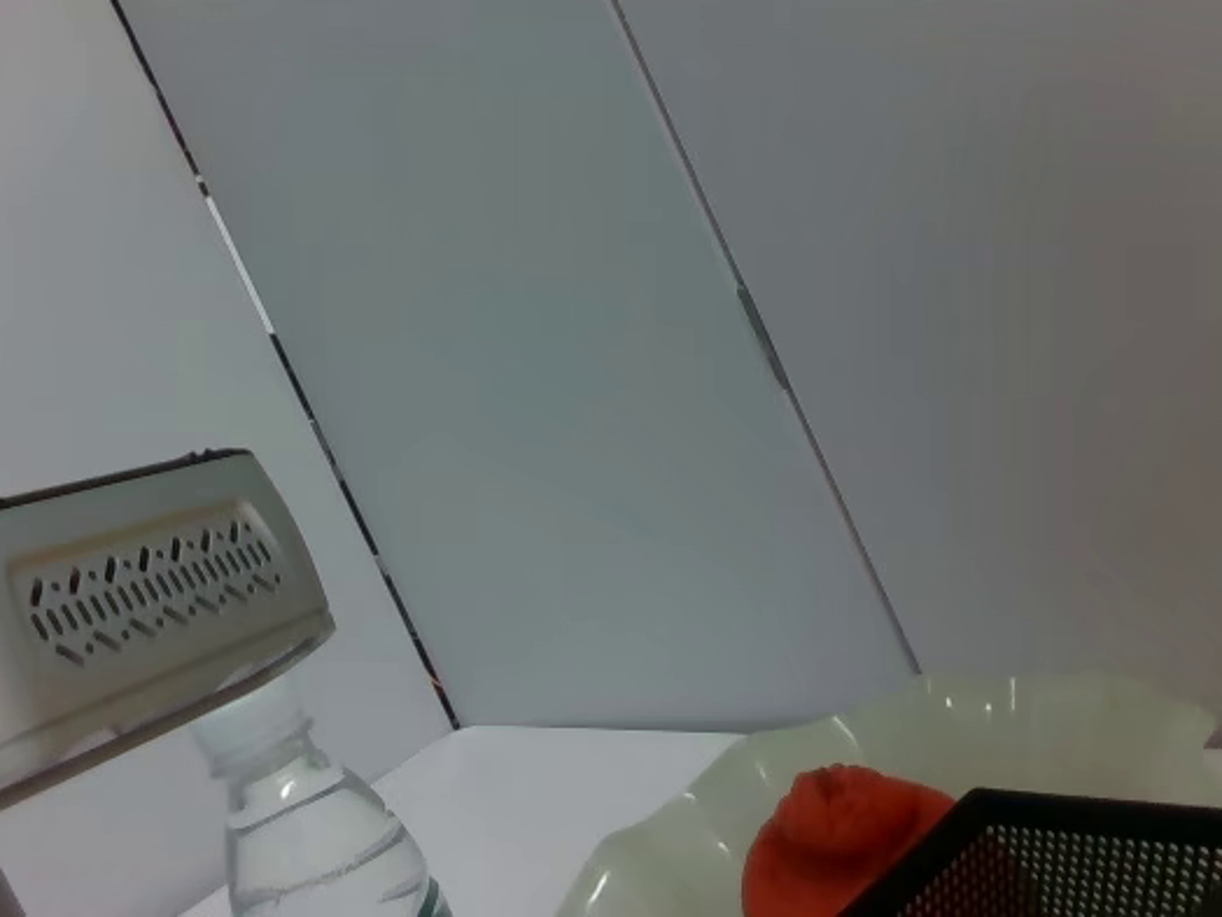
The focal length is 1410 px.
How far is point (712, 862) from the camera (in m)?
0.506
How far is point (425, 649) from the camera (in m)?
0.957
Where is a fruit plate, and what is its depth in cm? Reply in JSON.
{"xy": [1090, 736], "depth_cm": 46.2}
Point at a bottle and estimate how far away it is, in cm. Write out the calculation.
Position in the image: (318, 848)
Edges: (227, 865), (373, 792)
Size in pixels = sqrt((373 - 227)^2 + (865 - 792)^2) = 163 px
Physical size: about 4.7 cm
Distance from the camera = focal length * physical size / size in pixels = 1410 * 4.7 / 163 = 40.7 cm
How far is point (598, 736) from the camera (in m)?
0.818
